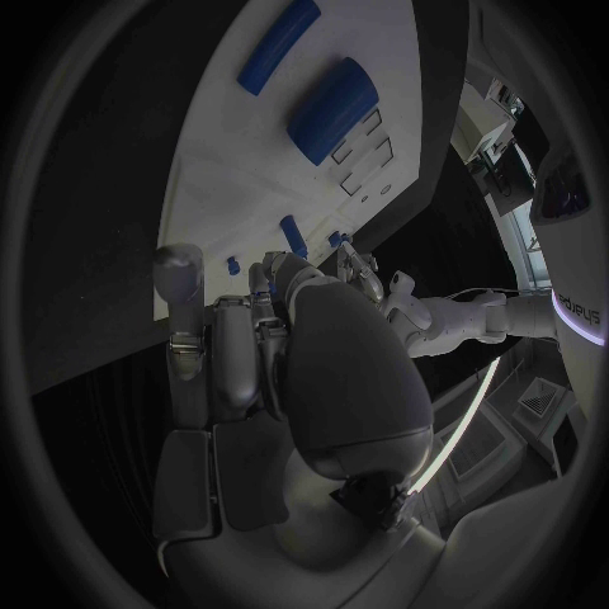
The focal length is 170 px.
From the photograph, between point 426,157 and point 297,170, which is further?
point 426,157

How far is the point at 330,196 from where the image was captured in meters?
0.23

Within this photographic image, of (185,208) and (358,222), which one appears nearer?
(185,208)

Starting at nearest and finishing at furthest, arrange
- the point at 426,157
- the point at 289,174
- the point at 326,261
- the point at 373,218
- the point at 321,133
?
the point at 321,133 < the point at 289,174 < the point at 426,157 < the point at 373,218 < the point at 326,261

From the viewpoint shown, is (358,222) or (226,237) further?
(358,222)

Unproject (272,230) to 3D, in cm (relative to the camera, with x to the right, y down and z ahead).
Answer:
(-3.5, -7.5, 20.9)

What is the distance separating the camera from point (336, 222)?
12.50 inches

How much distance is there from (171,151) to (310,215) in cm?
18.7

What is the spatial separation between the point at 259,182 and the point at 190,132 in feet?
0.24

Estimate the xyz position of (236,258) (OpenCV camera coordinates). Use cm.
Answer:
(-8.3, -4.9, 21.5)

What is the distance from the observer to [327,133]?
0.319ft

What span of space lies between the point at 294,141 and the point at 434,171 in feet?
1.55

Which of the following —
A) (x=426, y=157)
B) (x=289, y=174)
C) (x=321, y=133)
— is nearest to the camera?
(x=321, y=133)

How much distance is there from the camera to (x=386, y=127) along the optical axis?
0.450ft

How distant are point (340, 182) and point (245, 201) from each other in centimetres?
11.2

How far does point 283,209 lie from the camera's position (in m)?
0.19

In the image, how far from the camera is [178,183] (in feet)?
0.30

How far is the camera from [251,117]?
9.3cm

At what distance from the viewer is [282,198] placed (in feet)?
0.55

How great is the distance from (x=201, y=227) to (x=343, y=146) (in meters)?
0.15

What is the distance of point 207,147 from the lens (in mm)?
93

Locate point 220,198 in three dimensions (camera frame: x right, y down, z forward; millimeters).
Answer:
(-67, -72, 125)

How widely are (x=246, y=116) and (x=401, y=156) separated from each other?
23.8 centimetres
